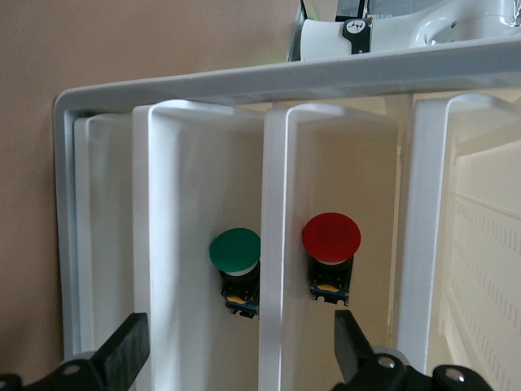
Query: Must the end effector translate rightward to align with the drawer fronts at (274, 245)? Answer yes or no.
Result: Yes.
Query: Are my finger tips less than 4cm off from the red button at (331, 238)? Answer yes or no.
Result: No.
Query: What move in the plane at right angles to the fingers makes the tool tip face the green-capped button at (234, 250) head-on?
Result: 1.0cm left and 2.0cm up.
Query: gripper pushed 3cm where it points... still short of the green-capped button at (234, 250)? Answer yes or no.
Result: Yes.
Query: Estimate the camera's range to the drawer fronts at (274, 245).
Result: ~15.6cm.
